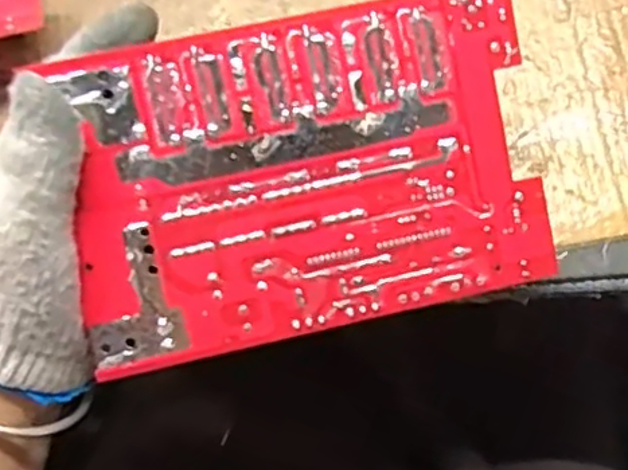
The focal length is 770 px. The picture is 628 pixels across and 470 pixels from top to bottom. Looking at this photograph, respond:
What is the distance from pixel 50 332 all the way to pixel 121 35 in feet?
0.389

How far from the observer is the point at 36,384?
317mm

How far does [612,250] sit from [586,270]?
0.055ft

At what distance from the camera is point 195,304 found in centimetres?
32.3

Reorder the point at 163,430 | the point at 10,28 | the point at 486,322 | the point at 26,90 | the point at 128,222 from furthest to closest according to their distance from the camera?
the point at 486,322 → the point at 163,430 → the point at 10,28 → the point at 128,222 → the point at 26,90

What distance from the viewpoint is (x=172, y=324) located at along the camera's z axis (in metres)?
0.324

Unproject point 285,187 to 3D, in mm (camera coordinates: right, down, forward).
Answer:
(-11, -20, 318)

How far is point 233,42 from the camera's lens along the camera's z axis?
0.311 m

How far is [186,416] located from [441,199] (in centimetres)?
26.0

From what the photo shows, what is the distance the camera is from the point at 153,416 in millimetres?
502

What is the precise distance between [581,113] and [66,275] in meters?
0.250

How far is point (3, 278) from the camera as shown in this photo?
293mm

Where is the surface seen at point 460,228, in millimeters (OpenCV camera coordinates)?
(63, -3, 324)

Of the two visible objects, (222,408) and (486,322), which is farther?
(486,322)

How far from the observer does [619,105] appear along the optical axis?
0.373 meters

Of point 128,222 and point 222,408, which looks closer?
point 128,222

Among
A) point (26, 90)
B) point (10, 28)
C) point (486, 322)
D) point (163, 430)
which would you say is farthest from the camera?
point (486, 322)

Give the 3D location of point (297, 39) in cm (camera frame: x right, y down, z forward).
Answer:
(-0.6, -7.9, 31.2)

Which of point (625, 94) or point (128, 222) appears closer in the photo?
point (128, 222)

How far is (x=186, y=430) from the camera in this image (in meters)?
0.498

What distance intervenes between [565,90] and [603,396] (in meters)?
0.260

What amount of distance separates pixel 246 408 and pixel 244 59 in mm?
269

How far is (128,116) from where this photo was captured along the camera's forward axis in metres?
0.315
